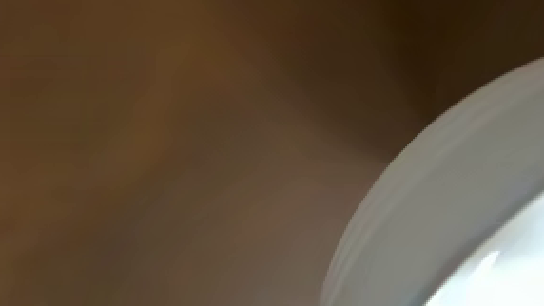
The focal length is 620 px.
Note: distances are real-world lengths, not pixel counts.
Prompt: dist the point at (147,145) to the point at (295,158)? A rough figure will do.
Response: 53 mm

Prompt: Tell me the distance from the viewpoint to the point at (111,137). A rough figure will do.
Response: 223 mm

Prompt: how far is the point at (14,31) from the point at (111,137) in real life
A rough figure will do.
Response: 52 mm

